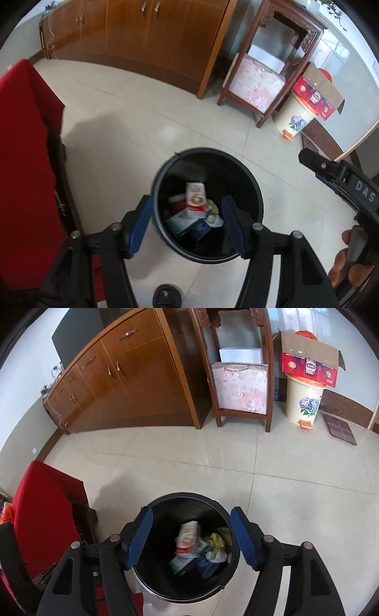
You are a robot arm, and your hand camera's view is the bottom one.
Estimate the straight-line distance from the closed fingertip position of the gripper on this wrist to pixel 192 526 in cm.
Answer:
29.1

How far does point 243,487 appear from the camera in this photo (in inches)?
21.83

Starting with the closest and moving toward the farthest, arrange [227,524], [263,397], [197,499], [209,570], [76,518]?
1. [227,524]
2. [197,499]
3. [209,570]
4. [76,518]
5. [263,397]

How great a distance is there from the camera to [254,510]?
0.490m

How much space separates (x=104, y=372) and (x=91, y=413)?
554mm

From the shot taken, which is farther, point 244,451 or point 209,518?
point 244,451

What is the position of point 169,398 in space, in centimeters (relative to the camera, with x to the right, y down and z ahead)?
(-11.3, -38.8, 70.6)

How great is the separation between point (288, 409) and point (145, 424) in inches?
37.41

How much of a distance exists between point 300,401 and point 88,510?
1232 mm

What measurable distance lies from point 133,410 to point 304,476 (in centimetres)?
106.2

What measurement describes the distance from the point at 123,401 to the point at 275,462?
958 mm

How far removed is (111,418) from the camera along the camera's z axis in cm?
101.3

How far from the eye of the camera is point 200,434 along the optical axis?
794 millimetres

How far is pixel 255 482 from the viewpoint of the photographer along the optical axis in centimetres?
55.0

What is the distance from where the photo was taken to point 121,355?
1.702 ft

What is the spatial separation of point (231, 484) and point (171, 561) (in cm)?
37.2

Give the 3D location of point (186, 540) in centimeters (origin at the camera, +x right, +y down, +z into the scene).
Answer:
(-1.1, 18.7, 36.2)

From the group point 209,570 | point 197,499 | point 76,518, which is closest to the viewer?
point 197,499

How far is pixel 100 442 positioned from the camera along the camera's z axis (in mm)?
1098

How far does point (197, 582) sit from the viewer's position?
32.4 centimetres

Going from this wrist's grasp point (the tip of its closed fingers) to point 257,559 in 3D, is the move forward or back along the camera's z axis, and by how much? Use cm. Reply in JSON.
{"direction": "back", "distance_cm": 6.5}

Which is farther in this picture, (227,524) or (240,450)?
(240,450)

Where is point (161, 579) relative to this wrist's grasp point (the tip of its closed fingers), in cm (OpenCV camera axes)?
(-7.4, 23.3, 15.2)

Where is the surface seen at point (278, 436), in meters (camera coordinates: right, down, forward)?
(0.461, -0.178, 0.649)

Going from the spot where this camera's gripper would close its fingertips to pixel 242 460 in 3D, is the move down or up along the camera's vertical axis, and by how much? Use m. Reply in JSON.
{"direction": "up", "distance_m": 0.083}

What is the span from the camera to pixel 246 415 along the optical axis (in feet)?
2.177
